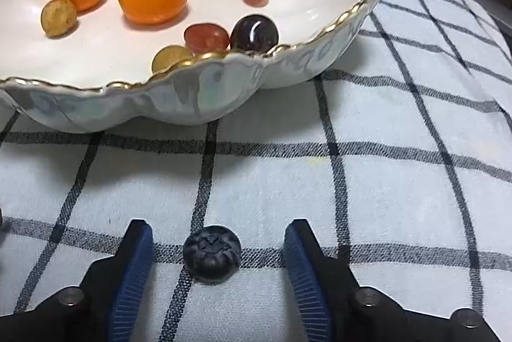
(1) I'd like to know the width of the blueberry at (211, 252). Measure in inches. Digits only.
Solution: 0.8
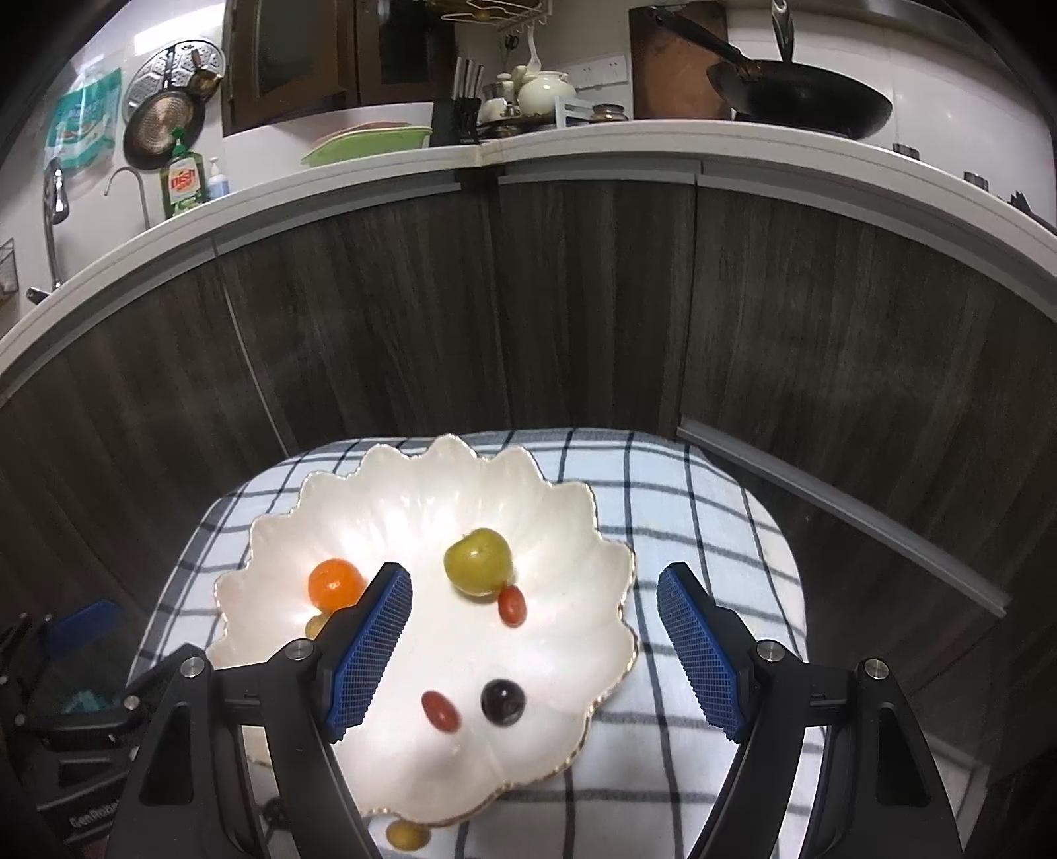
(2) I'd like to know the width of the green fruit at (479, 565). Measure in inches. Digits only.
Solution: 1.9
